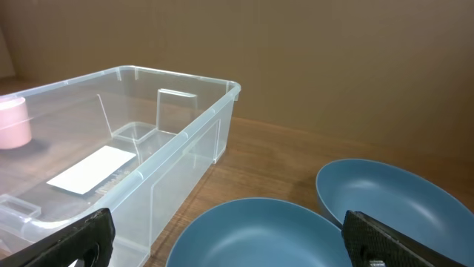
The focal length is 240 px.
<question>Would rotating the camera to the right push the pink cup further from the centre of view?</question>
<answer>yes</answer>
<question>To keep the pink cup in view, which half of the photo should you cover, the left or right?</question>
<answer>right</answer>
